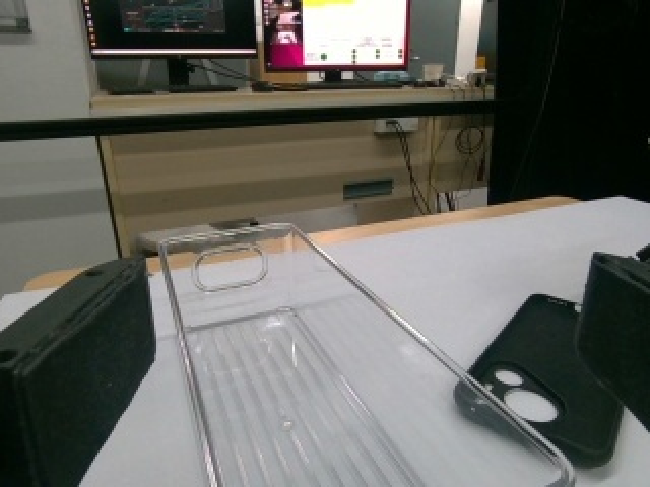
Tell me if point 208,70 is farther away than point 59,145. Write 1 for yes and 0 for no.

1

how far away is point 372,402 from the camera in this shot
I need it in meters.

approximately 0.25 m

So how far away from us is point 376,23 in this picture? I need it in meters.

approximately 1.77 m

Point 539,124 is how far from the camera? I need it in meters.

approximately 1.44 m

what is distance of point 242,386 to the camera
I need it in meters.

approximately 0.27 m

How far back from the lens is point 370,242? I need it in meters.

approximately 0.50 m

